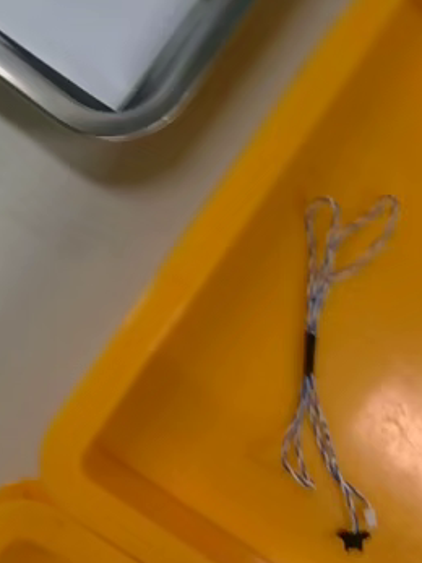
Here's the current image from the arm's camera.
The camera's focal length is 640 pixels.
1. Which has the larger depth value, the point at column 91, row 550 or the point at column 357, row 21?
point at column 357, row 21
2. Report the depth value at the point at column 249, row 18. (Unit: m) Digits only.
0.323
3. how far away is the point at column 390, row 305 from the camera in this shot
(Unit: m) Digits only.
0.328
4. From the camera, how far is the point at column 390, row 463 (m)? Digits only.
0.323
